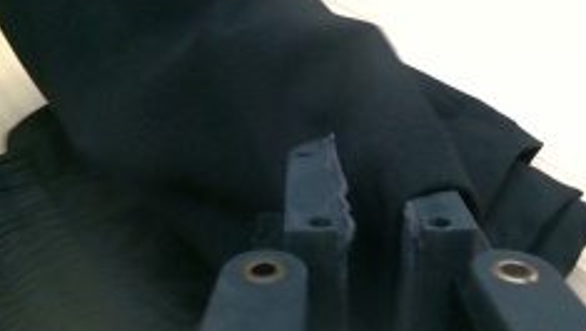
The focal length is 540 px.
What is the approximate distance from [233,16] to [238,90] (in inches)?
1.06

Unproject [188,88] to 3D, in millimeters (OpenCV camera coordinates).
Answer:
(-33, -25, 172)

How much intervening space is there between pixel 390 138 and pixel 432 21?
30.0cm

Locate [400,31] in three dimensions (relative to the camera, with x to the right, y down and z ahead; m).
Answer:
(0.075, -0.094, 0.372)

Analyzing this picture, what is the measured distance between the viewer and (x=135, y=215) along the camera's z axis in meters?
0.252

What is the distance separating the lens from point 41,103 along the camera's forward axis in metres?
0.331

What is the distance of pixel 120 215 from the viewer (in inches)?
9.93

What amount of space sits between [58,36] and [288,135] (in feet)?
0.314

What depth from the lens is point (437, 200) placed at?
86mm

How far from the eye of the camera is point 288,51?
151 millimetres

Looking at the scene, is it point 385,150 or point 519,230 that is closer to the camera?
point 385,150

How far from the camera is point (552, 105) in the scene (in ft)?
1.027

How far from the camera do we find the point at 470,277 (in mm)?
70

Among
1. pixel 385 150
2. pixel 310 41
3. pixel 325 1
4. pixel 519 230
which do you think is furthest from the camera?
pixel 325 1

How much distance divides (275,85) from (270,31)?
0.79 inches

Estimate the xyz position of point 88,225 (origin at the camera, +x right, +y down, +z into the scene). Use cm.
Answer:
(-9.3, 2.7, 24.9)

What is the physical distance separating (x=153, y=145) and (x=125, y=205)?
3.46 inches

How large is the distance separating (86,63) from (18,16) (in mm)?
32

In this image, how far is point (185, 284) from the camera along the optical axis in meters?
0.227

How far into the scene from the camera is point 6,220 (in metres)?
0.255

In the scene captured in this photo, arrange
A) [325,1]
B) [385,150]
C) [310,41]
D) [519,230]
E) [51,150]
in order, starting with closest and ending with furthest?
[385,150]
[310,41]
[519,230]
[51,150]
[325,1]

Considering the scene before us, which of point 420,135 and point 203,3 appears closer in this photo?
point 420,135

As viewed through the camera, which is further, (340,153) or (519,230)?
(519,230)
